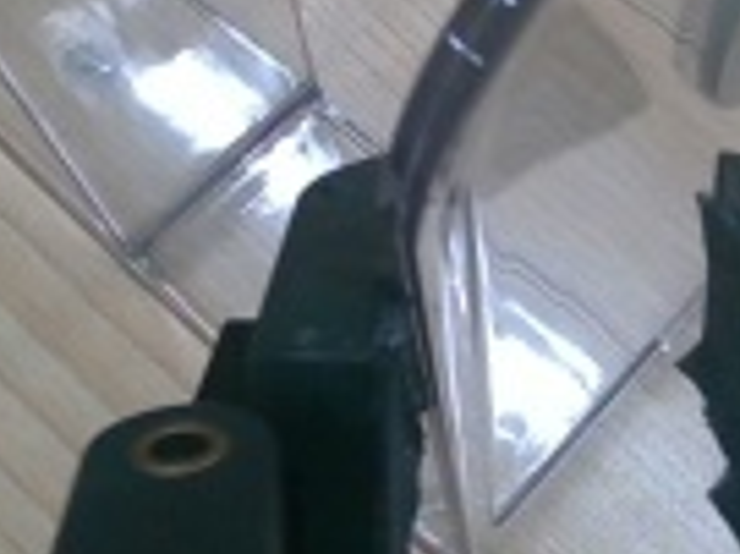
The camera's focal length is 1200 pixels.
1. How much distance separates the camera from point (671, 172) (millimeters)?
211
2. Please tell me the depth of point (183, 298) as seen from the camera. In millimeters, please.
213
3. point (128, 57) further than 600 mm from cam
no
4. Distance of point (698, 167) from the lens (millimeters)?
211
5. How far from the camera would you say point (561, 178) is (millimeters)?
213
6. Find the distance between point (24, 101) and the camera. In millimeters, please.
232
